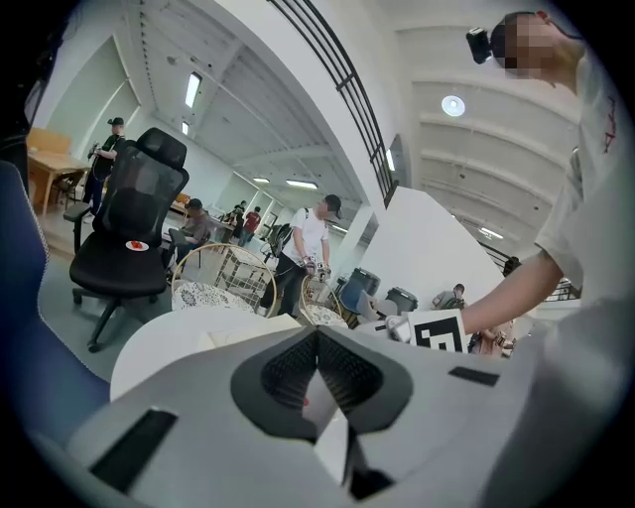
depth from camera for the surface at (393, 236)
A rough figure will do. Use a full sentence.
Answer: In camera coordinates, the surface at (393, 236) has a depth of 3.6 m.
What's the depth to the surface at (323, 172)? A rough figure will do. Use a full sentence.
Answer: The camera sees the surface at (323, 172) at a depth of 3.2 m.
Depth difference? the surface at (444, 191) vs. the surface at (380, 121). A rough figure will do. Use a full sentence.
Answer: Behind the surface at (380, 121), at a greater camera distance, sits the surface at (444, 191), by 2.8 m.
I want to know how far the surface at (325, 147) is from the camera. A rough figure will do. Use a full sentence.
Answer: Measured from the camera, the surface at (325, 147) is 2.2 m away.
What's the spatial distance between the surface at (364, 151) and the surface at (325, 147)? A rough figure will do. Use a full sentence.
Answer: A straight line from the surface at (364, 151) to the surface at (325, 147) would be 0.6 m long.
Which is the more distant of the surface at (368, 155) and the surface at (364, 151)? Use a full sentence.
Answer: When the surface at (368, 155) and the surface at (364, 151) are compared by camera distance, the farther is the surface at (368, 155).
